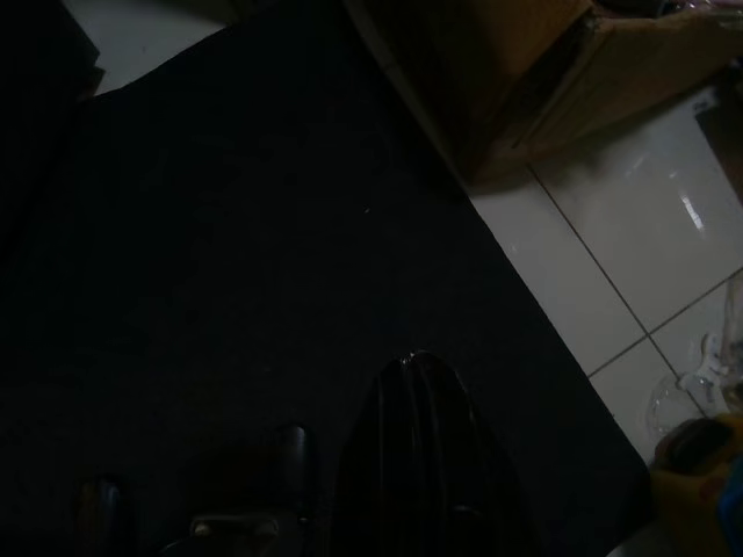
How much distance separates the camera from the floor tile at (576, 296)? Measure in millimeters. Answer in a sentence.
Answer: The floor tile at (576, 296) lies at roughly 693 mm from the camera.
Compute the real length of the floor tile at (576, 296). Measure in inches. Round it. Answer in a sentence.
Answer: A ruler laid along the floor tile at (576, 296) would read about 12 in.
